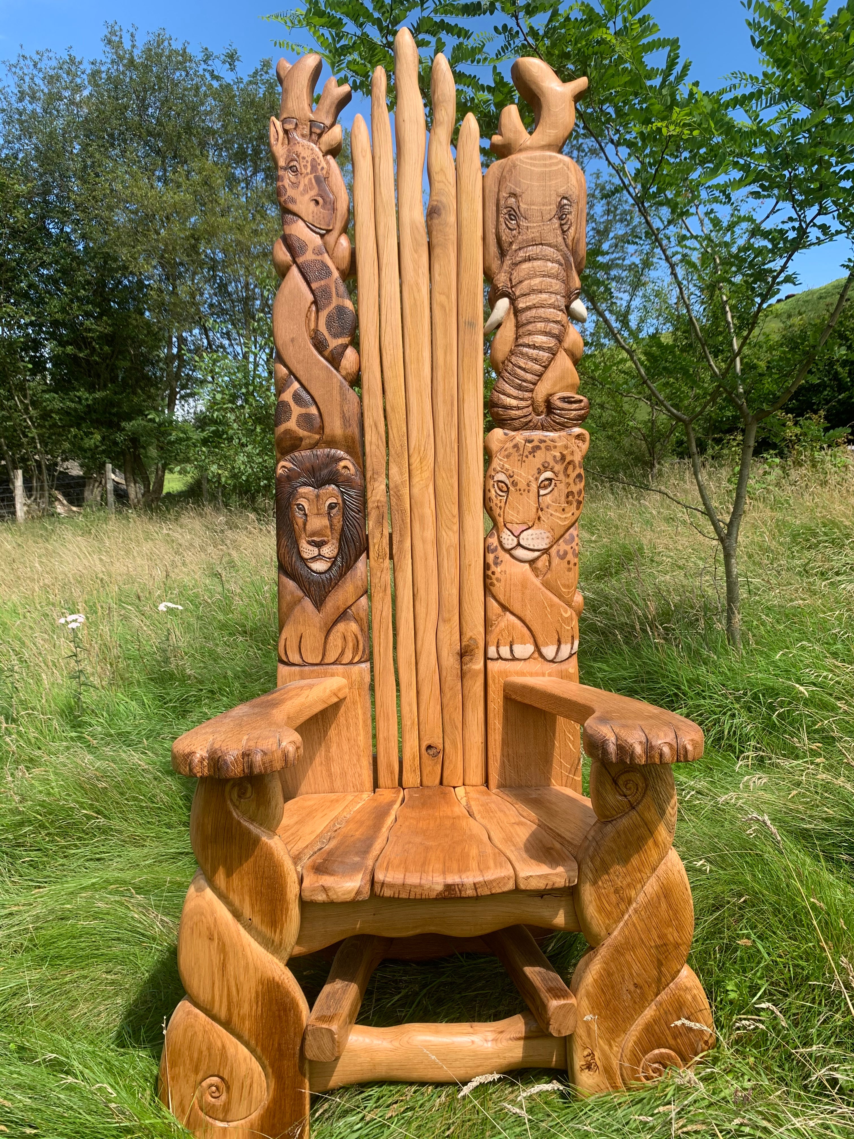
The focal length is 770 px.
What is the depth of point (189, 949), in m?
1.053
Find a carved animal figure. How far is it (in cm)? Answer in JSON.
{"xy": [535, 258], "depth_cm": 140.8}
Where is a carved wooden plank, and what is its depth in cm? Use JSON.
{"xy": [417, 392], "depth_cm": 145.1}
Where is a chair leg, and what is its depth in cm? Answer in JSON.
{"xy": [634, 939], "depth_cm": 108.9}
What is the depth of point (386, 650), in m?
1.477
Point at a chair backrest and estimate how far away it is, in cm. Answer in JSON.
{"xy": [425, 434], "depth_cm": 145.5}
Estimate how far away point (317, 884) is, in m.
1.047
